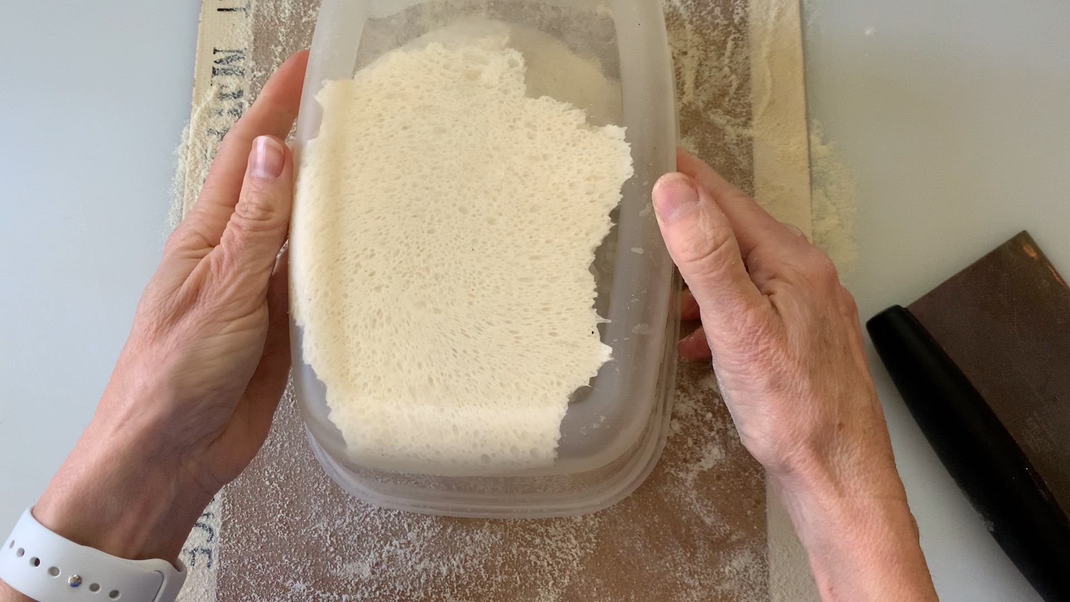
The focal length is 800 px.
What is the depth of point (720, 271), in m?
0.279
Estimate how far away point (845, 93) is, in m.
0.401
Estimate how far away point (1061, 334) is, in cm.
36.3
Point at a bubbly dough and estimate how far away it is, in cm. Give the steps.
Pixel: (451, 258)
Edges: (447, 474), (460, 43)
Span in the image = √((460 − 447)² + (474 − 43)²) = 431 px
Actual span ≈ 16.5 cm
Distance = focal length × actual span ÷ span in the image = 800 × 16.5 ÷ 431 = 30.6 cm
